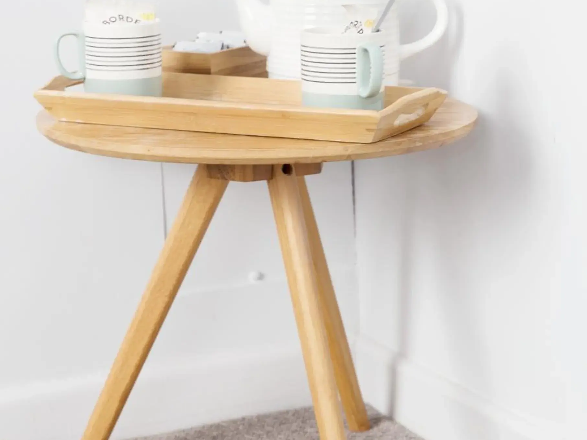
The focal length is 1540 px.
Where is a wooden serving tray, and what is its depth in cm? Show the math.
Position in the image: (242, 110)
Edge pixels: (34, 95), (429, 116)
Apparent size = √((429 − 34)² + (116 − 95)²) = 396 px
Real size ≈ 38.5 cm
Depth = focal length × real size / apparent size = 1540 × 38.5 / 396 = 149.7 cm
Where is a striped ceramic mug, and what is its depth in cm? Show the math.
Position in the image: (118, 58)
Edge pixels: (56, 51), (162, 63)
Apparent size = √((162 − 56)² + (63 − 51)²) = 107 px
Real size ≈ 10.8 cm
Depth = focal length × real size / apparent size = 1540 × 10.8 / 107 = 155.4 cm
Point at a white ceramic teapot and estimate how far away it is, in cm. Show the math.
Position in the image: (325, 9)
Edge pixels: (239, 11), (446, 7)
Apparent size = √((446 − 239)² + (11 − 7)²) = 207 px
Real size ≈ 21.5 cm
Depth = focal length × real size / apparent size = 1540 × 21.5 / 207 = 160.0 cm
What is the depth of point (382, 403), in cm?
187.6
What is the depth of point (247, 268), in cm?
188.7
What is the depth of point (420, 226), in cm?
179.9
